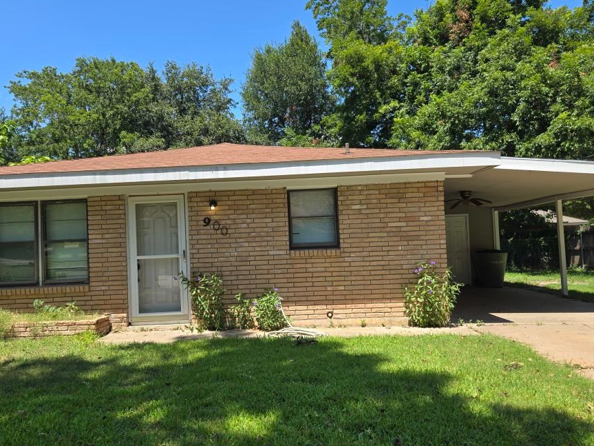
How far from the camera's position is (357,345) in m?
5.72

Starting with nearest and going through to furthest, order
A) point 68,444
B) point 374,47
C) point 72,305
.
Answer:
point 68,444 < point 72,305 < point 374,47

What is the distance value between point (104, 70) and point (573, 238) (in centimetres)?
2882

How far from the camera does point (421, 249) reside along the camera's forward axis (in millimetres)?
7441

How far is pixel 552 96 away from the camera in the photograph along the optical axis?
14902 mm

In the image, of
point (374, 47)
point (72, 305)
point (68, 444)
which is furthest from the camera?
point (374, 47)

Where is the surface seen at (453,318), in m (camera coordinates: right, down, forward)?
(2.86, 1.75, 8.01)

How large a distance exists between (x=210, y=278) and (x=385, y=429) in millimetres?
4550

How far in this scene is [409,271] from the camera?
7416mm

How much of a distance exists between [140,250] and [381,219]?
4.25 m

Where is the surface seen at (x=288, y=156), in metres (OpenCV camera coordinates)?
(-0.16, -1.22, 7.95)

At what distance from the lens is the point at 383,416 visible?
134 inches

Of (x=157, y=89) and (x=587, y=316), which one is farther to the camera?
(x=157, y=89)

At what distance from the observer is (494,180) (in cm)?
877

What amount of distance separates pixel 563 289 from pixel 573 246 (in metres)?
10.9

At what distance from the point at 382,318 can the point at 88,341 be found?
4.68 m

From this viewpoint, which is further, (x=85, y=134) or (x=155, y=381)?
(x=85, y=134)

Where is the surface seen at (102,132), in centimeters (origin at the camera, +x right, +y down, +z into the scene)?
(-1264, -584, 2758)

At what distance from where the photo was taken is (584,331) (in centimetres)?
677

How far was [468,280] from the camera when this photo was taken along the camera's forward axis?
1416cm

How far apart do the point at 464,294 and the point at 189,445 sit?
33.2ft

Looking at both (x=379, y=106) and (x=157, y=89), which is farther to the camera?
(x=157, y=89)

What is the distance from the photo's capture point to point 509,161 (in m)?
7.14
